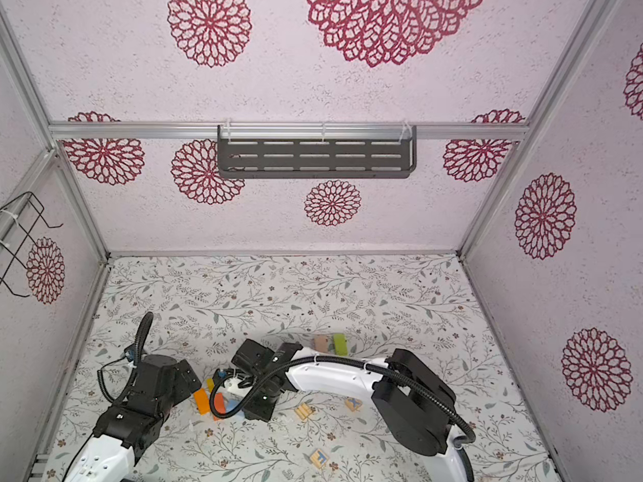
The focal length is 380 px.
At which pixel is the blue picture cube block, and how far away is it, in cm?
(319, 458), 82.5 cm
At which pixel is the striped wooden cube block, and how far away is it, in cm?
(302, 411), 89.3 cm
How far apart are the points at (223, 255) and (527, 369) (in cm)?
92.2
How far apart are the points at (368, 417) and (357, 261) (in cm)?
51.8
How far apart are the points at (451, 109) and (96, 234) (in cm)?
105.4
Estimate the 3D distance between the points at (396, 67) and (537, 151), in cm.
43.2
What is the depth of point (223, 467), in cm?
82.4
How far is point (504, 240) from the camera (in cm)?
110.4
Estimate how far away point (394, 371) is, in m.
0.557
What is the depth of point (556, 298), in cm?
90.1
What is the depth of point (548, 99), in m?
0.878
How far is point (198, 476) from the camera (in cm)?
81.4
